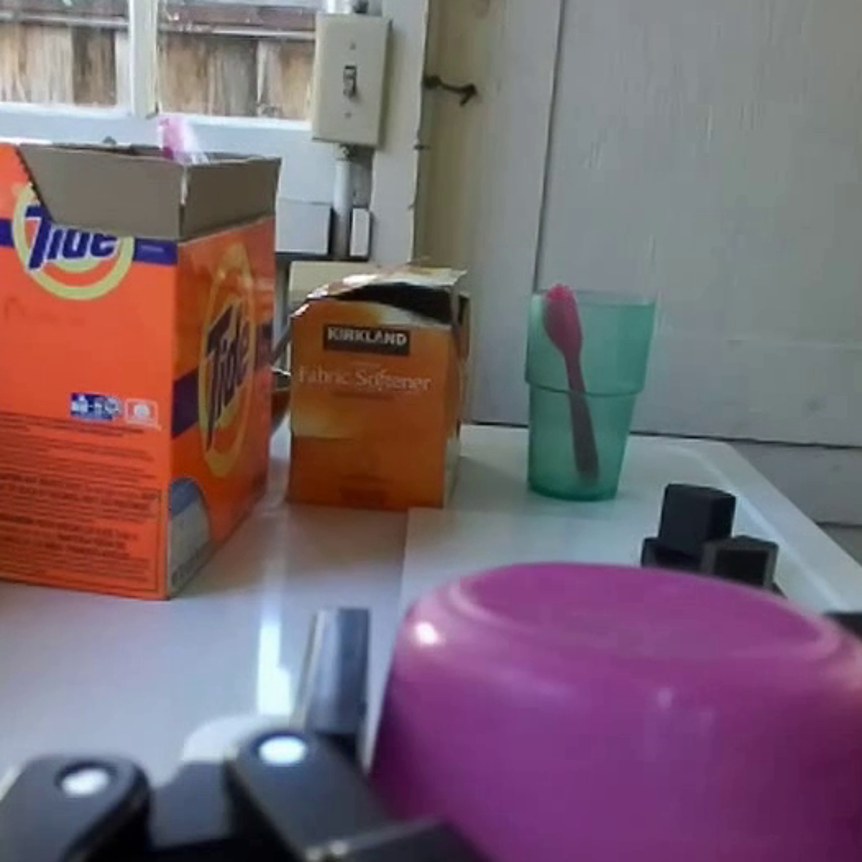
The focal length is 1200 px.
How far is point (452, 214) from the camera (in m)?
1.214
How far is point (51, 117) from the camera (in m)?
1.207
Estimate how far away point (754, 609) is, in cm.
14.5
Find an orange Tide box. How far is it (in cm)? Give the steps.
Pixel: (94, 437)
Endpoints: (28, 581), (42, 145)
Span in pixels = √((42 - 28)² + (581 - 145)²) = 436 px
Physical span ≈ 21.6 cm
Depth = focal length · physical span / span in pixels = 1200 · 21.6 / 436 = 59.4 cm
